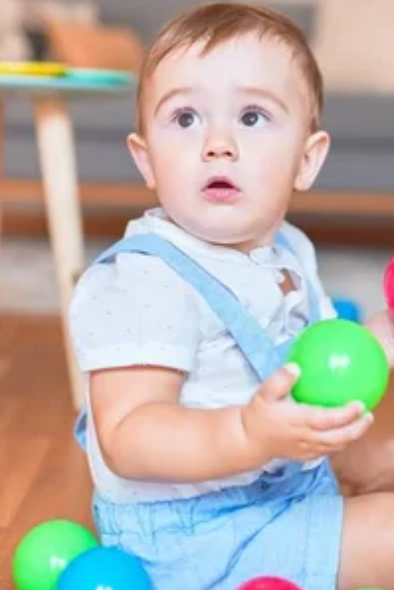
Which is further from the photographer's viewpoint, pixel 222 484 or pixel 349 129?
pixel 349 129

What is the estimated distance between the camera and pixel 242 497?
100cm

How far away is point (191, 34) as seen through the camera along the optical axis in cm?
96

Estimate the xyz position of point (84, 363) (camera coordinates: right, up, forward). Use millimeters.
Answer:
(-85, -51, 931)

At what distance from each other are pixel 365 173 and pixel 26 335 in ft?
5.12

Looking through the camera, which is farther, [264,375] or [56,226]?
[56,226]

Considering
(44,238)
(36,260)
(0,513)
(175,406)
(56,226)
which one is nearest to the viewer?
(175,406)

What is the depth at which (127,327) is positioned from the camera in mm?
922

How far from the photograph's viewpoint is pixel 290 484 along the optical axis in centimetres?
104

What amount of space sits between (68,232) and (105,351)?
32.4 inches

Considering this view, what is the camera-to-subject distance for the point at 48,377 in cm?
191

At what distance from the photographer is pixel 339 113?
3.46m

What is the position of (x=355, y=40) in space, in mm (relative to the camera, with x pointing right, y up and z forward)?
(510, 818, 3881)

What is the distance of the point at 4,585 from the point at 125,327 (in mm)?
280

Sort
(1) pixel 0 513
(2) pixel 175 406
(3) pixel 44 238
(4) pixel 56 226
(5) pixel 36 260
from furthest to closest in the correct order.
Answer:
(3) pixel 44 238 > (5) pixel 36 260 > (4) pixel 56 226 > (1) pixel 0 513 > (2) pixel 175 406

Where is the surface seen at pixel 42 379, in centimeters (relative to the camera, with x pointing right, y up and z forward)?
(-24, -13, 189)

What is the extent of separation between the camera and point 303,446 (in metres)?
0.79

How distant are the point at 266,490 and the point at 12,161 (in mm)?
2668

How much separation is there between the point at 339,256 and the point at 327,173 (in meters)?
0.29

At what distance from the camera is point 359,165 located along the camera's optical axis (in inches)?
138

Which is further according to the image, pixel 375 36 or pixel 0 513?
pixel 375 36

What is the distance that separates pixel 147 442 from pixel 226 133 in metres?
0.24

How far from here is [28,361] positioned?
2.02 meters
